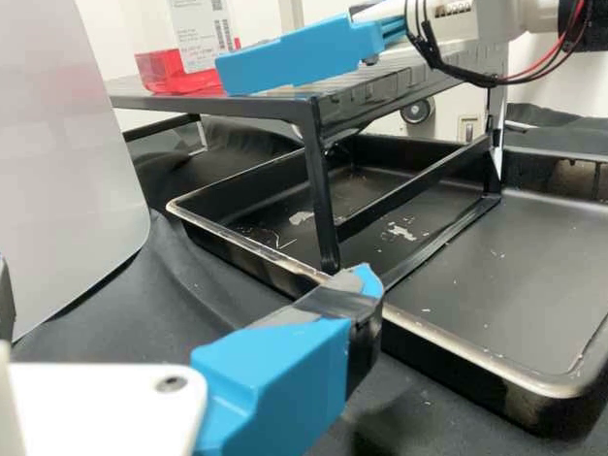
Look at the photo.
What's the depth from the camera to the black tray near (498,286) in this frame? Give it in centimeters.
29.4 centimeters
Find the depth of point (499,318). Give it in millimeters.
267 millimeters
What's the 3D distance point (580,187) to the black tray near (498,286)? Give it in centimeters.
14.5 centimeters
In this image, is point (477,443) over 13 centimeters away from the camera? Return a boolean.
True
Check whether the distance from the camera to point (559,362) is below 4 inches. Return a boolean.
False
